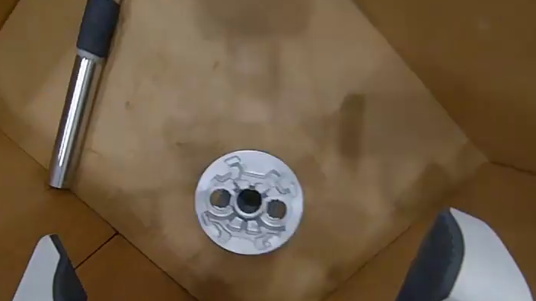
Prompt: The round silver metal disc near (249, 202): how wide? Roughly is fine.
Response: Around 3 inches, I'd say.

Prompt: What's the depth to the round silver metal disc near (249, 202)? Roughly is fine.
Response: Looks like 10 inches.

